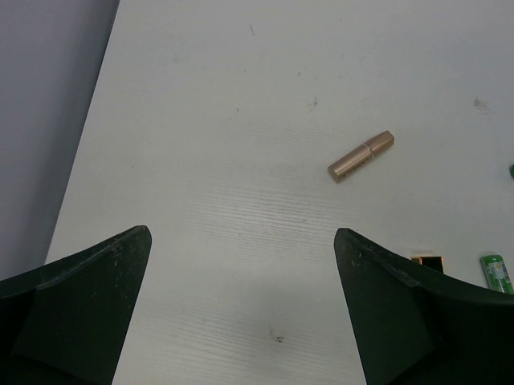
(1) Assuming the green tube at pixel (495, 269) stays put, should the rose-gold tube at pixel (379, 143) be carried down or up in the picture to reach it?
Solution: down
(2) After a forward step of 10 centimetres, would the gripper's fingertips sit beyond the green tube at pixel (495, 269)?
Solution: yes
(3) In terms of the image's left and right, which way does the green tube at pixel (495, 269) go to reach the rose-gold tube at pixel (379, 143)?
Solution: left
